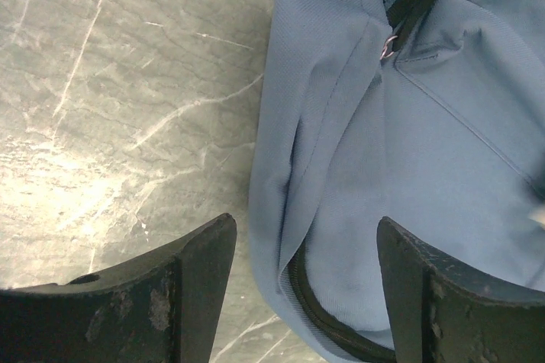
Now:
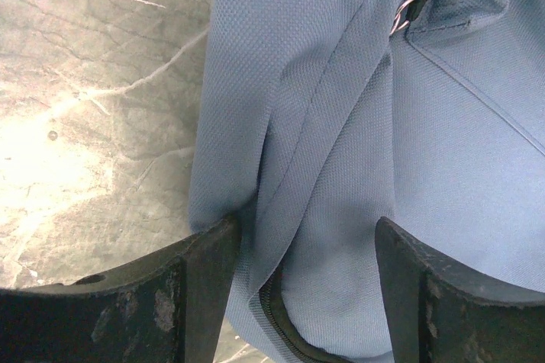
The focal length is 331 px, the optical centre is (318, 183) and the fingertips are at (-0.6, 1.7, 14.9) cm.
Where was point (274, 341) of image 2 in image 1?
[298, 310]
